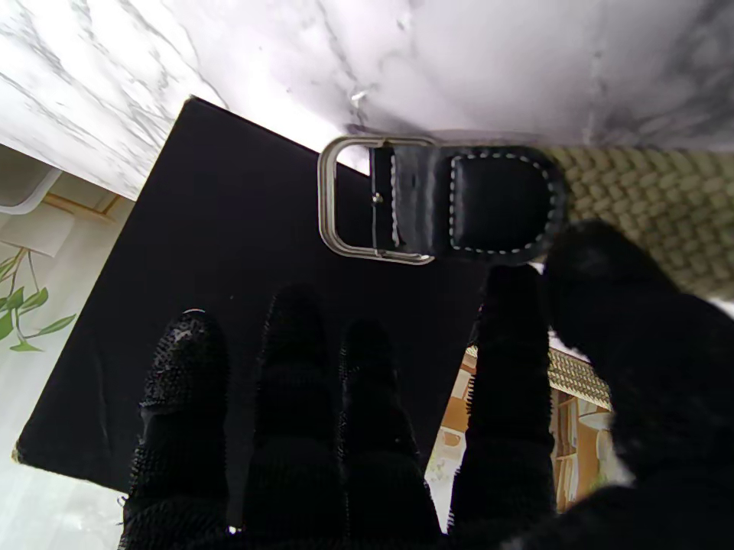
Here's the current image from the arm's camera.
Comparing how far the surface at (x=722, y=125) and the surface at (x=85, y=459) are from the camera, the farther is the surface at (x=85, y=459).
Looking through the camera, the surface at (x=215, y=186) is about 16.3 cm away.
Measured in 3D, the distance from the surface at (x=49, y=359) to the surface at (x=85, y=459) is 46.3 cm.
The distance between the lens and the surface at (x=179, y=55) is 14.1 cm.
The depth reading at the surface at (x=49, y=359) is 50.9 cm.
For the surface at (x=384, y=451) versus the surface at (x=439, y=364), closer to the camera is the surface at (x=384, y=451).
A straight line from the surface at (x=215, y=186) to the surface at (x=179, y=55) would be 4.5 cm long.
